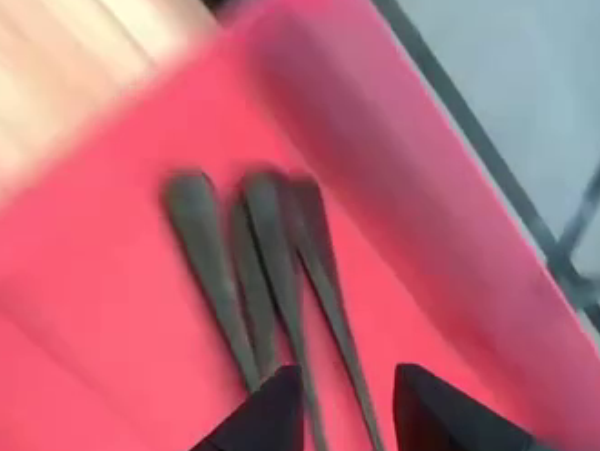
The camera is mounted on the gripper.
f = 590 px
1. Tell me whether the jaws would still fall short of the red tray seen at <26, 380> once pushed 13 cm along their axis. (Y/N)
N
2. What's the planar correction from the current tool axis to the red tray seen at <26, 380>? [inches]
You'd move 3.7 in left and 1.4 in down.
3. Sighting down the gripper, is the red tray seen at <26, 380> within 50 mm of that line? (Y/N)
N
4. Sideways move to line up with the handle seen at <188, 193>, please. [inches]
My estimate is 2.0 in left.
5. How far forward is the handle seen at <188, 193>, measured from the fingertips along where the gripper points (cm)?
Estimated 11.3 cm.
